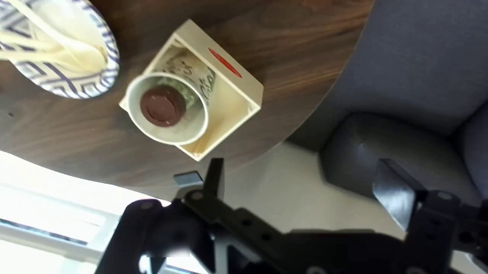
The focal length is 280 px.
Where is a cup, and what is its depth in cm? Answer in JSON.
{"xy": [189, 128], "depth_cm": 32.4}
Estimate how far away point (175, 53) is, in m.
0.329
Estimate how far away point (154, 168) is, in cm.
51.5
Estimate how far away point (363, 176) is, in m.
1.091
